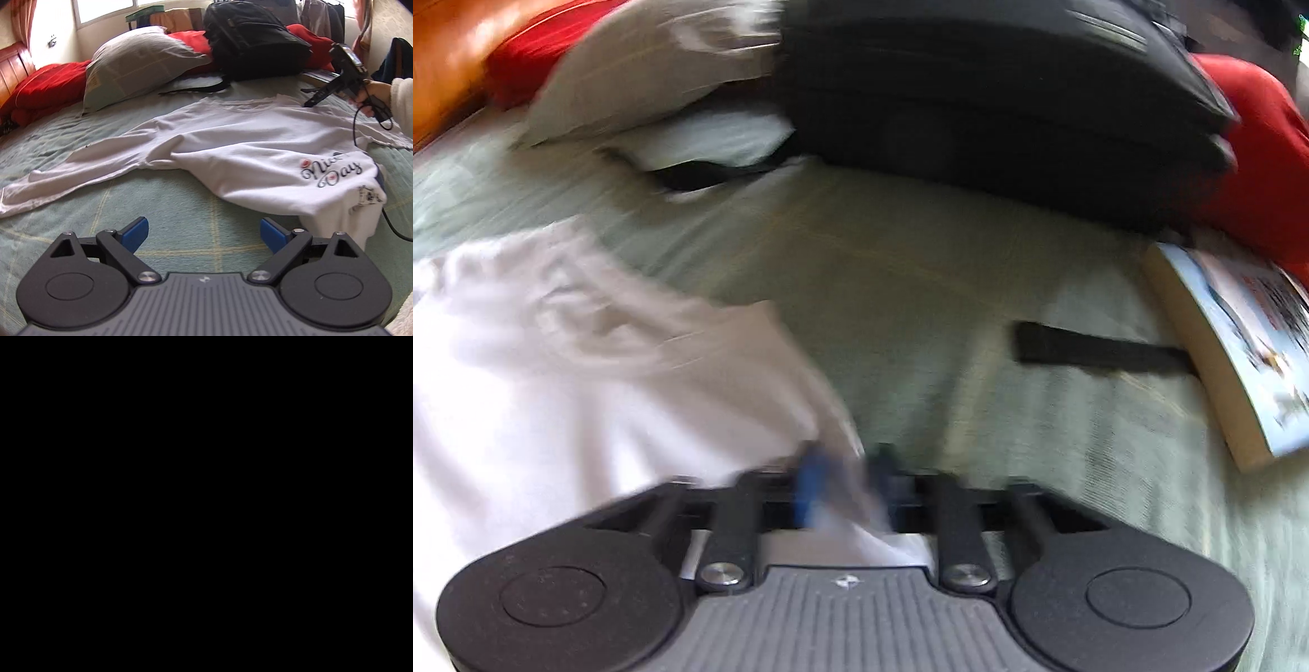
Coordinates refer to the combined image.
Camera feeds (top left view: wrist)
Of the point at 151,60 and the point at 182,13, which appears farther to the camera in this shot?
the point at 182,13

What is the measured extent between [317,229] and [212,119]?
299 millimetres

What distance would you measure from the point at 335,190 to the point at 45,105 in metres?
0.974

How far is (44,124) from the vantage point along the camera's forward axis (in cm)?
53.0

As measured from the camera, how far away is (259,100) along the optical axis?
0.435m

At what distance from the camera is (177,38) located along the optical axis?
785 millimetres

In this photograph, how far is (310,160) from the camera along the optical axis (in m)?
0.210

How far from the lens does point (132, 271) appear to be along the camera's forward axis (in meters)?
0.062

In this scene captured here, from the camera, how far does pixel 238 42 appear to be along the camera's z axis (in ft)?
1.493

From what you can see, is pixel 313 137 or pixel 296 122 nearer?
pixel 313 137

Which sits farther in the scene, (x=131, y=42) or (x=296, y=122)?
(x=131, y=42)

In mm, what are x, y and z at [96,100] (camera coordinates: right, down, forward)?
(-346, -237, 516)

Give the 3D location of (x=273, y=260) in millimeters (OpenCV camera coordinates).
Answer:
(28, 34, 68)

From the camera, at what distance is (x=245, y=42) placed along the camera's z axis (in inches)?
17.60

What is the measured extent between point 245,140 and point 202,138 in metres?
0.073

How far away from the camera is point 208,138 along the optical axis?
1.005ft

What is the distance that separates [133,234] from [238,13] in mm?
719
